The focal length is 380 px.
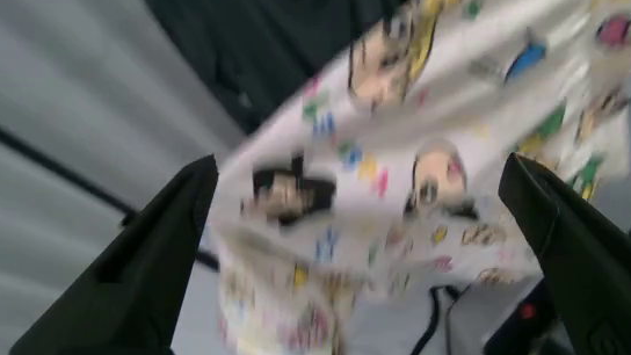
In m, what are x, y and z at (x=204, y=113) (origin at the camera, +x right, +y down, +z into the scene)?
(-0.394, -0.230, 1.362)

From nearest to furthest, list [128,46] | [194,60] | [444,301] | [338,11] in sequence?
[338,11] < [194,60] < [444,301] < [128,46]

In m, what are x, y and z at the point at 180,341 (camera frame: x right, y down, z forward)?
(-0.479, 0.586, 1.347)

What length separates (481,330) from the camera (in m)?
0.792

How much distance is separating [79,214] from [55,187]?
0.439 ft

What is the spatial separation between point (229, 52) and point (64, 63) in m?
0.603

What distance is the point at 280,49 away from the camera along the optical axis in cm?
71.9

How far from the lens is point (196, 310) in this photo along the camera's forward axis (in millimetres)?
1372

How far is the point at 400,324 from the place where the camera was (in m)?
1.100

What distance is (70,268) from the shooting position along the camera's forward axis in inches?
54.11

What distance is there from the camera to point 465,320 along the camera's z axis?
0.813 meters

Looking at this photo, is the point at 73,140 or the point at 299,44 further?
the point at 73,140

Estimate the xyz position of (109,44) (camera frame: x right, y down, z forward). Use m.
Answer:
(-0.590, -0.382, 1.091)

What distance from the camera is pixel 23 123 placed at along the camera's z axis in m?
1.073

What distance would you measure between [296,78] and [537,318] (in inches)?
28.02

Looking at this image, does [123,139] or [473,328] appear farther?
[123,139]

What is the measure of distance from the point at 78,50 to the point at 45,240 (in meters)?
0.657

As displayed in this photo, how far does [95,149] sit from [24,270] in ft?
1.567

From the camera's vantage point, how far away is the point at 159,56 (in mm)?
1177

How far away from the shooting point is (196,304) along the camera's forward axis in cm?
137.5

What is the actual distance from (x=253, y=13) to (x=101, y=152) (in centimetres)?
85.8

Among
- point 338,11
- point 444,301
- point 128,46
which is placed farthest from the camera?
point 128,46
